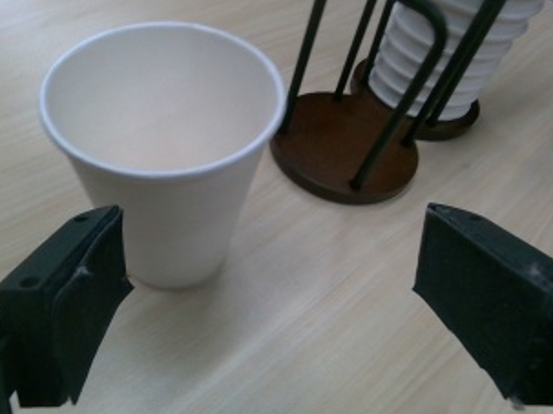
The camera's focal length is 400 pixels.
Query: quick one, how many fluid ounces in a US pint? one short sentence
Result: A US pint is 16 US fluid ounces.
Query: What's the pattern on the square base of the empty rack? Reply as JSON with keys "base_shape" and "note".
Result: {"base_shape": "round", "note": "The base isn't square, it's a round brown disc with no obvious printed pattern."}
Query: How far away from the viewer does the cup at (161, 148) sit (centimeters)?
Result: 19.0 cm.
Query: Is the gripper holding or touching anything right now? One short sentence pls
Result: No, the gripper's jaws are open and nothing is between them.
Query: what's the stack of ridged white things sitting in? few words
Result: A rack with dark metal rods and a round brown base
